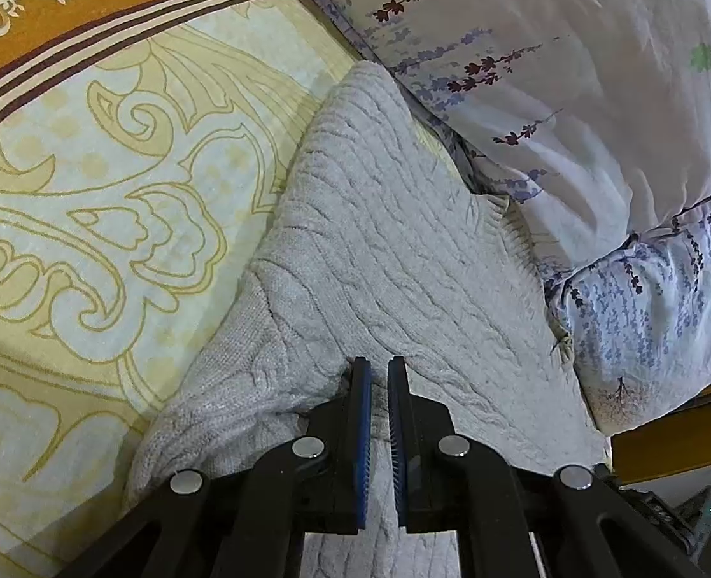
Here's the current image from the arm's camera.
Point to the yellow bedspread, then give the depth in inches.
[59, 214], 2.8 inches
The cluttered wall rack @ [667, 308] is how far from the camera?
No cluttered wall rack in view
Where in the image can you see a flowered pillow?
[568, 49]
